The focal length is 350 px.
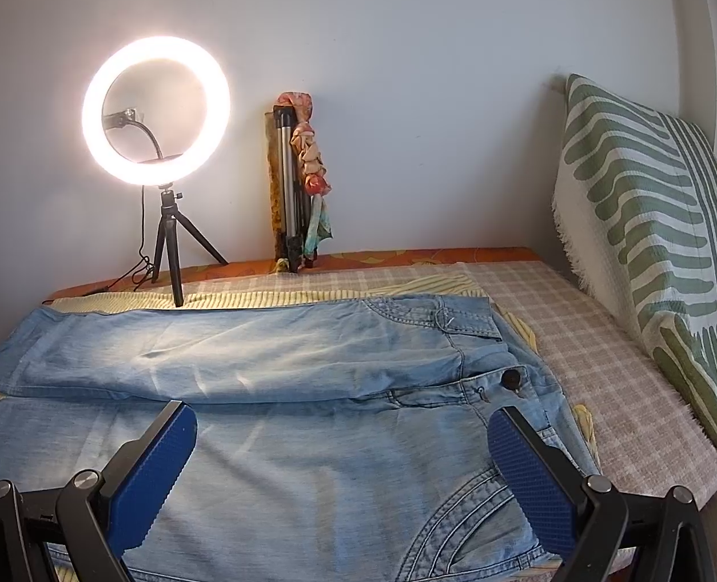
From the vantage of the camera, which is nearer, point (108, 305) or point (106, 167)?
point (106, 167)

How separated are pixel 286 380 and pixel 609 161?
0.676 meters

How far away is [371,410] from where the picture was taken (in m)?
0.361

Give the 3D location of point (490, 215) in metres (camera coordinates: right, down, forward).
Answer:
(0.297, -0.172, 0.743)

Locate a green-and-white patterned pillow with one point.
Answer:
(669, 265)

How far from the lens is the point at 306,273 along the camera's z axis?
0.658m

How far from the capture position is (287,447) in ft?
1.053

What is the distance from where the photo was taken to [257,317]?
0.527 metres

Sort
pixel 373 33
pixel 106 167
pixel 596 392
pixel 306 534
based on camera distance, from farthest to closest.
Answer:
pixel 373 33 > pixel 106 167 > pixel 596 392 > pixel 306 534

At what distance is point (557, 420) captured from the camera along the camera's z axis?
1.119ft

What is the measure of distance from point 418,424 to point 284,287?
0.361 meters

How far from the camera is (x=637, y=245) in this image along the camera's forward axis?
0.478m

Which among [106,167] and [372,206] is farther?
[372,206]

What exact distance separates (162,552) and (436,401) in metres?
0.318

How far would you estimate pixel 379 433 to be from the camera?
13.24 inches

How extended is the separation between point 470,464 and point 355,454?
11.2 cm

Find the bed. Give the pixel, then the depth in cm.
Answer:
(623, 380), 40.1 cm

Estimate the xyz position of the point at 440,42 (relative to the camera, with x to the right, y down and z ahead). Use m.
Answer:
(0.166, -0.484, 0.550)

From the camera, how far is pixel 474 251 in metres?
0.760
